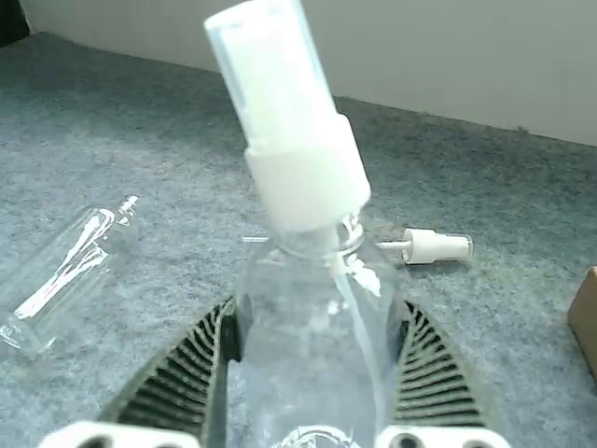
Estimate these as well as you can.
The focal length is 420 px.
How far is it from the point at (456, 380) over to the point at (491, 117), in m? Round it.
I'd say 0.39 meters.
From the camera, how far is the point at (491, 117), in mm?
It's roughly 420 millimeters from the lens.
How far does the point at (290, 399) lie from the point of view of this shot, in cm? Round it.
Looks like 10 centimeters.
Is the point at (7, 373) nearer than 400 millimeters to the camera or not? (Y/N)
Y
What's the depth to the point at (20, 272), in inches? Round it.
I'd estimate 11 inches.
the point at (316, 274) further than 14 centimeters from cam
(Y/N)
N
